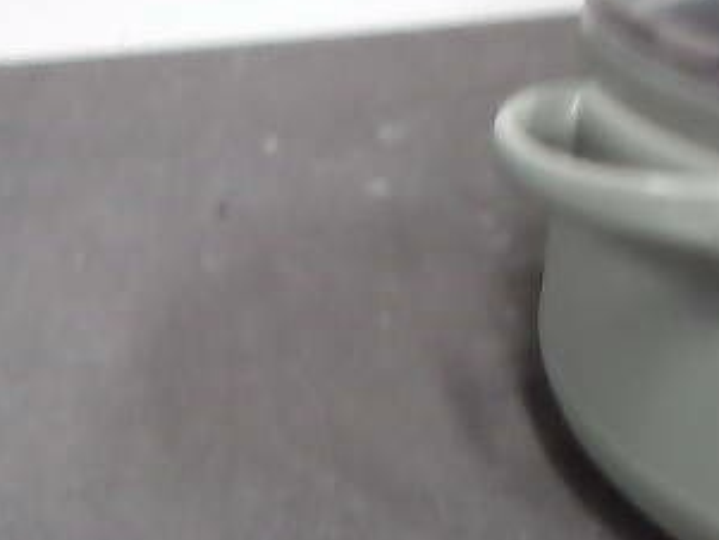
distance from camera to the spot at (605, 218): 8.9 inches
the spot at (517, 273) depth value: 17.4 inches
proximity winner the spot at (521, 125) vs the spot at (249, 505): the spot at (521, 125)
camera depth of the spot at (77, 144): 23.4 inches
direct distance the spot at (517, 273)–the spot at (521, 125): 7.4 inches
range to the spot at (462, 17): 31.0 inches
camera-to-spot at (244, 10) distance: 29.9 inches
